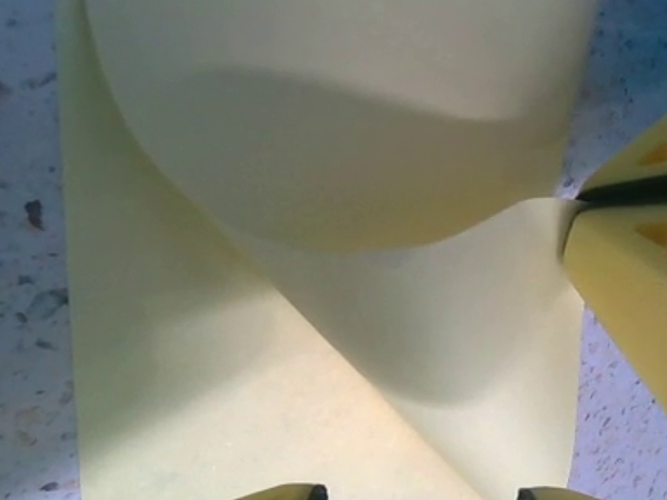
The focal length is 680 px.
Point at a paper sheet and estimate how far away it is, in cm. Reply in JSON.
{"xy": [435, 400], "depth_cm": 13.1}
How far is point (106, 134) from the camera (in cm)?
8.3
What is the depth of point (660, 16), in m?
0.146
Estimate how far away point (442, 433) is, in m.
0.139
